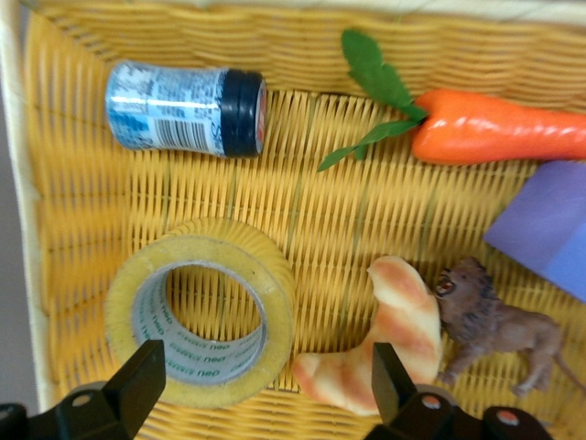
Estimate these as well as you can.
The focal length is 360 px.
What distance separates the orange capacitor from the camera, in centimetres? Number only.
not in the image
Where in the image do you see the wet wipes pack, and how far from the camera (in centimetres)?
not visible
